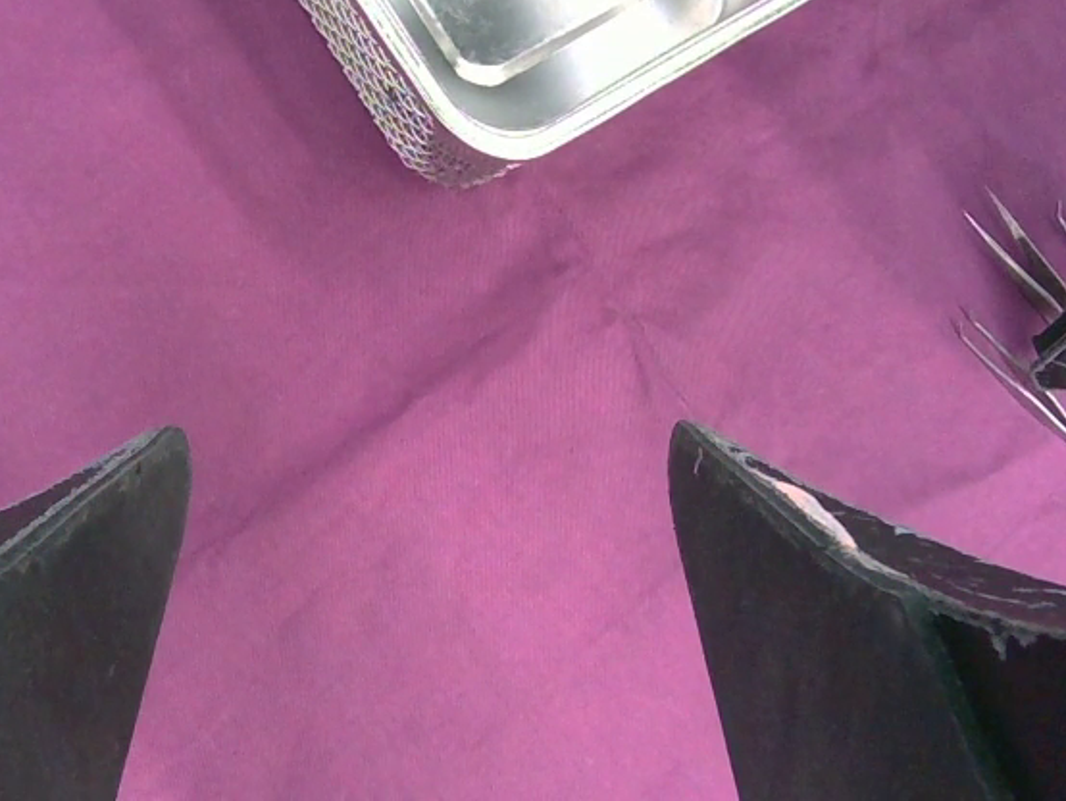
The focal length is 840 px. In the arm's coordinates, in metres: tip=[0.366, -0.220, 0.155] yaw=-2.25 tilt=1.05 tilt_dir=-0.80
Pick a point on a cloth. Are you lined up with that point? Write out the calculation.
Cloth: at (24, 222)
Spot straight below the gripper: (346, 456)
Offset right in the image ~ -0.107 m
Offset up in the image ~ 0.075 m
Image right, in the arm's axes = (cos(yaw), sin(yaw)) = (cos(-2.25), sin(-2.25)) = (-0.628, -0.778)
Image up, in the arm's axes = (-sin(yaw), cos(yaw)) = (0.778, -0.628)
Move = offset right * image right + offset up * image up = -0.107 * (-0.628, -0.778) + 0.075 * (0.778, -0.628) = (0.126, 0.036) m
New position = tip + move = (0.366, -0.220) + (0.126, 0.036) = (0.492, -0.184) m
Length of the move = sqrt(0.126**2 + 0.036**2) = 0.131 m
Lined up (within 0.02 m)? 0.131 >= 0.02, so no
